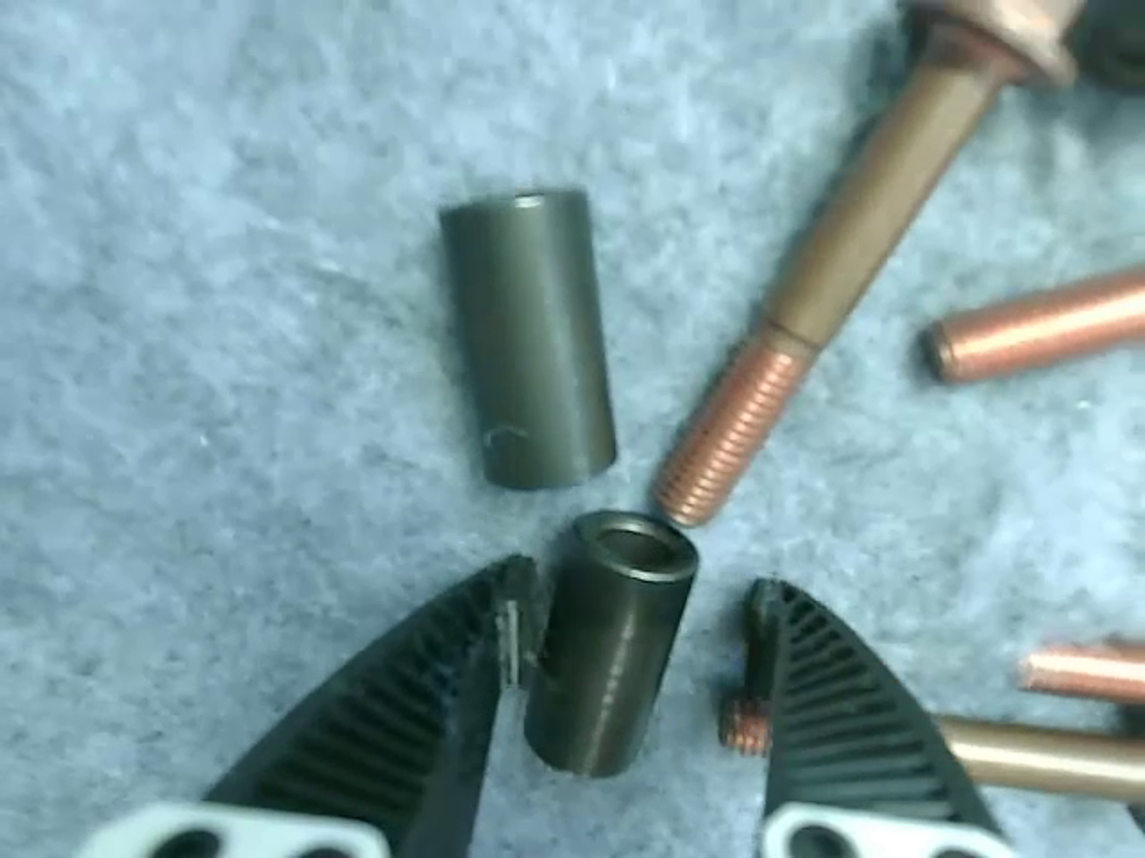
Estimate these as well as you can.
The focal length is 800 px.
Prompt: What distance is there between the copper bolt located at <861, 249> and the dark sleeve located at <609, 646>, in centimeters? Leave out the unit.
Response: 5.9

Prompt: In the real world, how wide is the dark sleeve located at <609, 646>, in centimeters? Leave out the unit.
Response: 1.7

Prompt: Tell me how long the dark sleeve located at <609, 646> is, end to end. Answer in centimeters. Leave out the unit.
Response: 3.8

